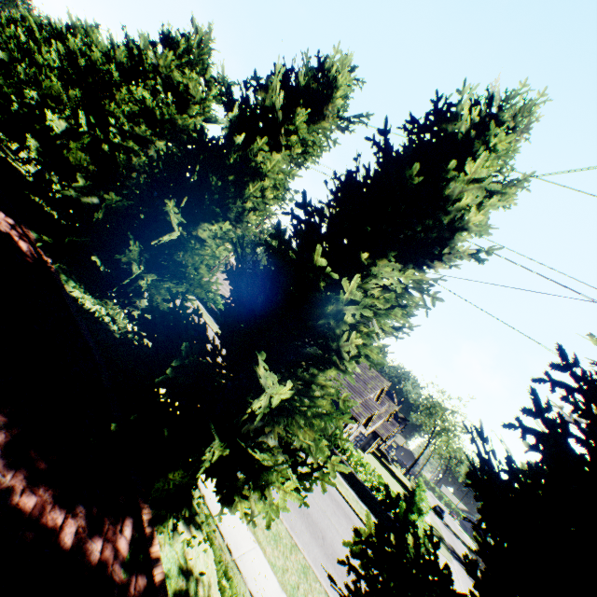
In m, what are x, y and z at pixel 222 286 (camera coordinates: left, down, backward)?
(14.72, -2.26, -57.81)

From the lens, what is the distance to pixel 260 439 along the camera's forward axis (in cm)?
485

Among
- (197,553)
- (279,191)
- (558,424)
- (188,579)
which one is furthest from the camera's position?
(279,191)

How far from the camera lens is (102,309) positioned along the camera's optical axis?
704 centimetres

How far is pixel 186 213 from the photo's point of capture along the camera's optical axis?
8.88 m

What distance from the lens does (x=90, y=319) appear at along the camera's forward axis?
6316mm

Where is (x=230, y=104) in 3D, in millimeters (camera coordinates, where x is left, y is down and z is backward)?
(2028, -5806, -8953)

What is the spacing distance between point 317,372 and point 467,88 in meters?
5.85

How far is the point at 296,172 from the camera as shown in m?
9.01

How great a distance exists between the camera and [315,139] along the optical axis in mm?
10031

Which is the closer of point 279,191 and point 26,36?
point 279,191

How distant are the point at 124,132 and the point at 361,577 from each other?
15.0 metres

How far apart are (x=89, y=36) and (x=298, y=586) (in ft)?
141

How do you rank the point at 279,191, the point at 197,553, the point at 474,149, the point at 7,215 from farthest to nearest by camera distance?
the point at 279,191 → the point at 7,215 → the point at 474,149 → the point at 197,553

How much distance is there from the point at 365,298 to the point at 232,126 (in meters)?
6.28

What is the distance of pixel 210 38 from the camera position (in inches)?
619

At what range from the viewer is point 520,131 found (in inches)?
252

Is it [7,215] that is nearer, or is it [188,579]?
[188,579]

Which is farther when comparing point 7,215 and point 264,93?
point 264,93

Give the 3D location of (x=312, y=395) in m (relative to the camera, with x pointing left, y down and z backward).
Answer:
(-0.23, 1.57, -4.82)

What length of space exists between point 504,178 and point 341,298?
4358mm

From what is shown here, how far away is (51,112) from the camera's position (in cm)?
1423

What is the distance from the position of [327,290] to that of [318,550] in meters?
8.70
